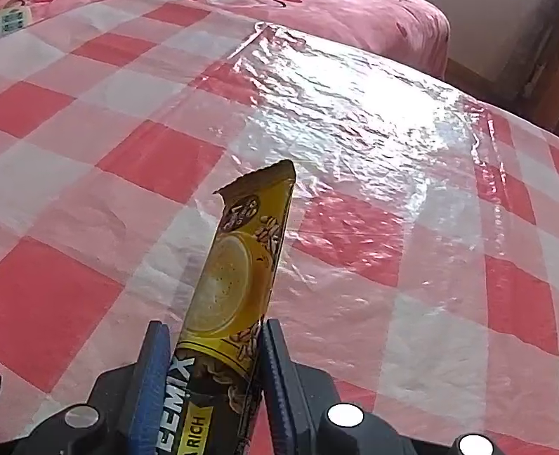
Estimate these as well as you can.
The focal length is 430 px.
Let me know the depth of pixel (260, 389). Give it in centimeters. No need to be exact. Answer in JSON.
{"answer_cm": 11}
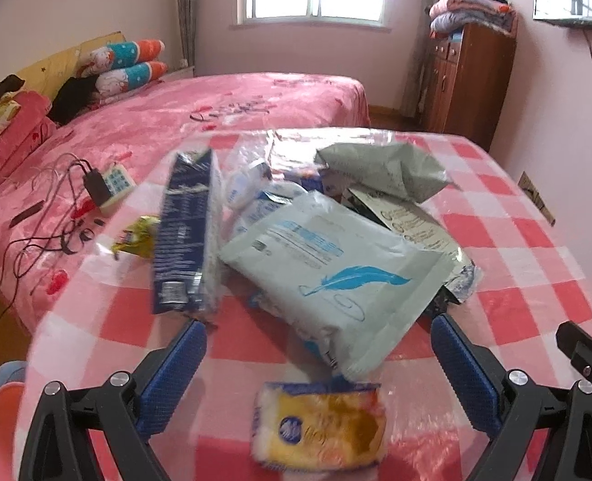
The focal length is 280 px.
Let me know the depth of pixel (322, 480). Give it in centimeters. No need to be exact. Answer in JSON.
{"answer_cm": 12}
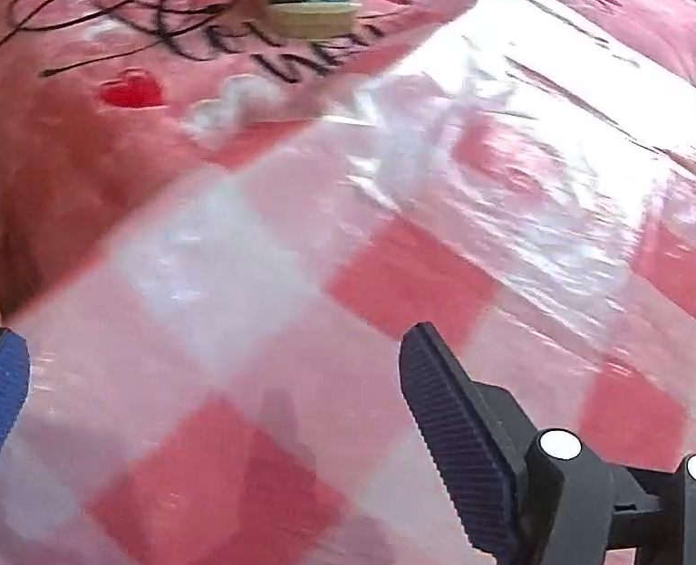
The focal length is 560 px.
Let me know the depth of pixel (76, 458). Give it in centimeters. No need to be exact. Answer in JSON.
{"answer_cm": 14}
